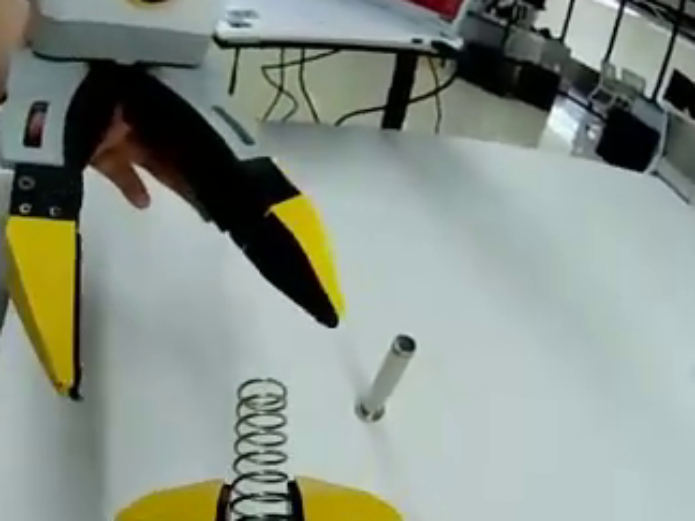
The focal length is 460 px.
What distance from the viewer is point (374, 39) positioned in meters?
0.400

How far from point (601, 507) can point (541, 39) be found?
5.615m

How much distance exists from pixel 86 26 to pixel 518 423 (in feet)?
1.001

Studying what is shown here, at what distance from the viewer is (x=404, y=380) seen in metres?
0.268

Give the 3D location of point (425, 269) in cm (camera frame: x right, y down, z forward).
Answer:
(6.3, 0.6, 36.5)

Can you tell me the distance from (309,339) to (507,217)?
30.1cm

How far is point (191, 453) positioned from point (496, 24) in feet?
17.711

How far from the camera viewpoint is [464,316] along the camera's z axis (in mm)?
331

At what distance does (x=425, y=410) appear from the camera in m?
0.254

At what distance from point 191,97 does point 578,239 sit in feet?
1.542

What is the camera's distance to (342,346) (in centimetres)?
27.8

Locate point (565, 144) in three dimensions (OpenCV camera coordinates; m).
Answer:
(2.193, -1.131, 4.050)

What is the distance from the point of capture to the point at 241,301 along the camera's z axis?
0.941ft

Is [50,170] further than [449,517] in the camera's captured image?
No

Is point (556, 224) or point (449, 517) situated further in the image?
point (556, 224)

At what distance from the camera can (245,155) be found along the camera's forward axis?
165mm

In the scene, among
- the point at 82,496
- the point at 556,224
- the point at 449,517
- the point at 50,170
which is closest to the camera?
the point at 50,170

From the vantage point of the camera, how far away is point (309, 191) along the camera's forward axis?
0.418 meters

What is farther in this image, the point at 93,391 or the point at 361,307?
the point at 361,307

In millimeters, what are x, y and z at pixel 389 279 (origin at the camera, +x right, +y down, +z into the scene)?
(32, 14, 342)

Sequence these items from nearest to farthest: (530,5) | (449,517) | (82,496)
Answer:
1. (82,496)
2. (449,517)
3. (530,5)

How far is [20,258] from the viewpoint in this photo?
98 mm

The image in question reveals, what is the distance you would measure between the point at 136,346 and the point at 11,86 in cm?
16.3
